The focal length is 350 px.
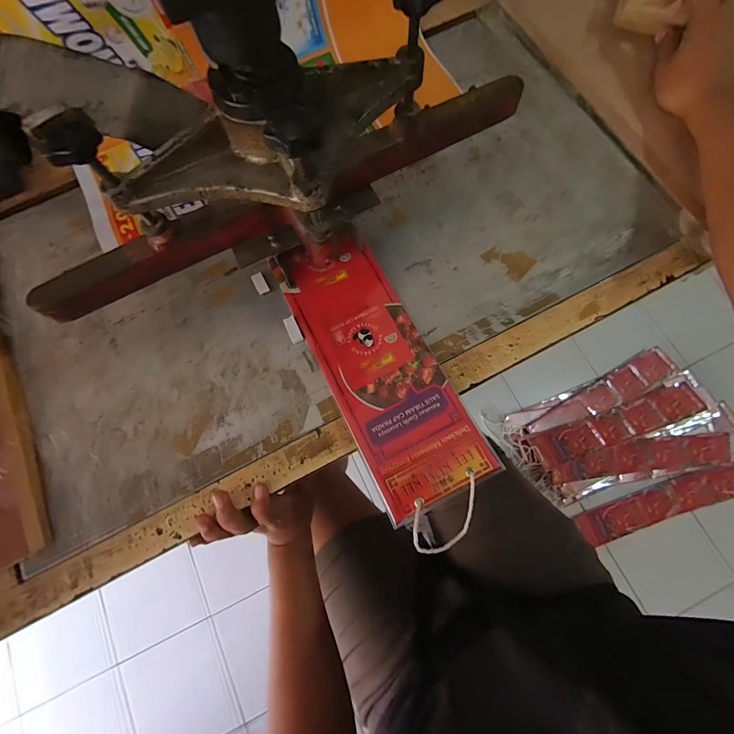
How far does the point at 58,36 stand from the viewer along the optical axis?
359 millimetres

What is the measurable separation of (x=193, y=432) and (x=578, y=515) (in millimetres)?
1242

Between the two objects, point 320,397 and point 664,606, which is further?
point 664,606

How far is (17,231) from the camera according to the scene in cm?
42.9

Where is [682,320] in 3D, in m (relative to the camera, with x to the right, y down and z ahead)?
(1.123, -0.166, 1.249)

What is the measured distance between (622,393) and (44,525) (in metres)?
1.470

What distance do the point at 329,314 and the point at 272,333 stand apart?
63 millimetres

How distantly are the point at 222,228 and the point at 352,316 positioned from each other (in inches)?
5.76

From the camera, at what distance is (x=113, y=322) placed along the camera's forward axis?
0.384m

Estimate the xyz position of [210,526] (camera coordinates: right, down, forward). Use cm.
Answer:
(-14.1, 14.4, 31.6)

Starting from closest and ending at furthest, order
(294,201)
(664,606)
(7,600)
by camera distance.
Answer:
(294,201) < (7,600) < (664,606)

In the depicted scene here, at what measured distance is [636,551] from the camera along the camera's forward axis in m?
1.139

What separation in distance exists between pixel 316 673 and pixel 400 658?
5.27 inches

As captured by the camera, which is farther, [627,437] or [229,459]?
[627,437]

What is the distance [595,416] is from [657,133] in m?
0.996

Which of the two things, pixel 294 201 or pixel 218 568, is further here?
pixel 218 568

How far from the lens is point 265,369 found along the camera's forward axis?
1.186 ft

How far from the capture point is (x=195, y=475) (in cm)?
33.8

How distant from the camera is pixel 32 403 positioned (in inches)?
14.13

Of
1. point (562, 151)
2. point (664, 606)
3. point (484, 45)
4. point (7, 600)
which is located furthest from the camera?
point (664, 606)

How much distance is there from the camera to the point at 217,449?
34.2 cm

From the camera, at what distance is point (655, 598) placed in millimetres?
1087

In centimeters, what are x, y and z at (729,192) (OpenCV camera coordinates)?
(35.0, -16.8, 33.9)
